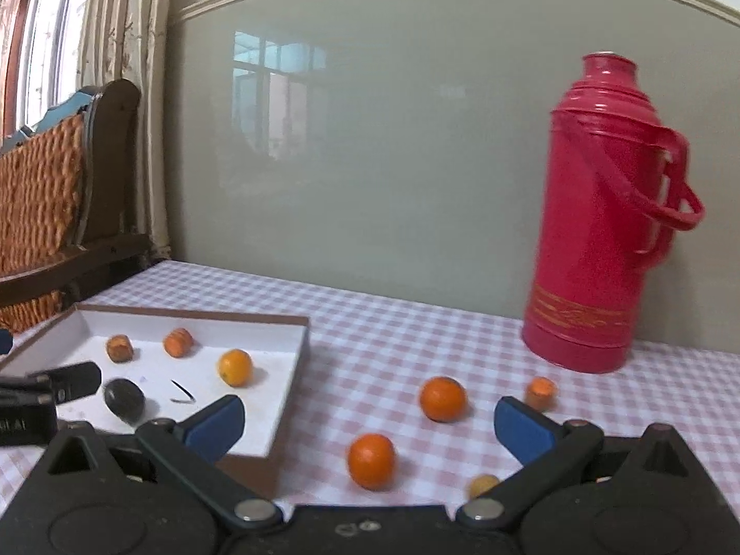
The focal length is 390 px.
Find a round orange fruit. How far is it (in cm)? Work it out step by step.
Location: (373, 458)
Edges: (347, 461), (395, 461)
Size in pixels = 395 - 347 = 48 px
True size ≈ 3.2 cm
Depth = focal length × true size / size in pixels = 390 × 3.2 / 48 = 26.0 cm
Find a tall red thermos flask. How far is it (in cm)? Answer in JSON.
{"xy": [606, 223], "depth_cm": 34.3}
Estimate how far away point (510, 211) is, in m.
0.515
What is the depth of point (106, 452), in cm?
6.6
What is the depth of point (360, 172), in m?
0.578
